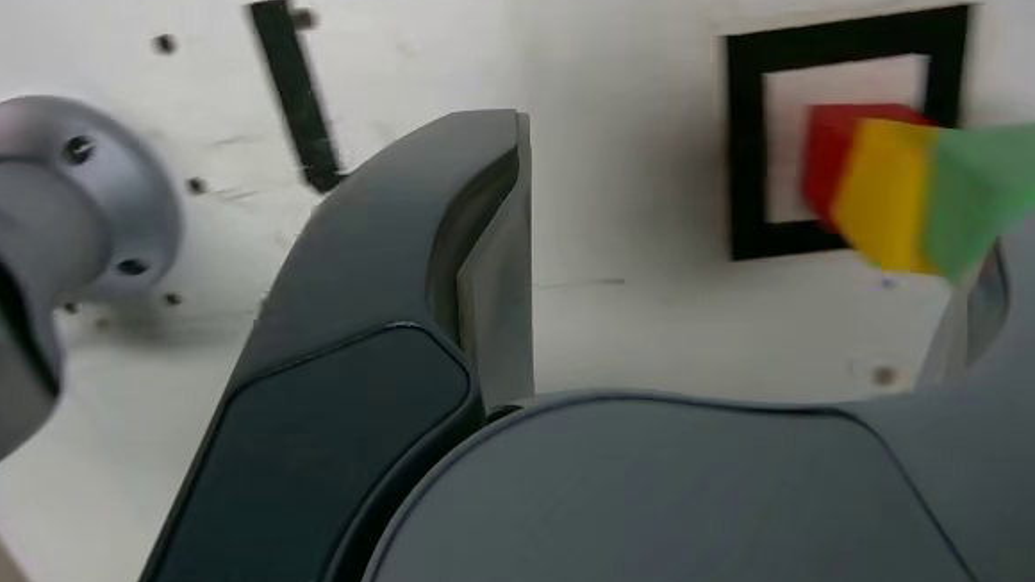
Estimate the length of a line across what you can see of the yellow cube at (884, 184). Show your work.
True size ≈ 5.1 cm
Edge pixels: (882, 266), (886, 119)
Apparent size = √((886 − 882)² + (266 − 119)²) = 147 px
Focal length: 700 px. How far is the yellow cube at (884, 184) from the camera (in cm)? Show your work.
Depth = focal length × true size / apparent size = 700 × 5.1 / 147 = 24.3 cm
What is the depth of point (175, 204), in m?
0.338
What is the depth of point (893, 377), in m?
0.354
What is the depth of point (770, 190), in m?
0.314
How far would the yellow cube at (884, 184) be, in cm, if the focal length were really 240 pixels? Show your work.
Depth = focal length × true size / apparent size = 240 × 5.1 / 147 = 8.3 cm
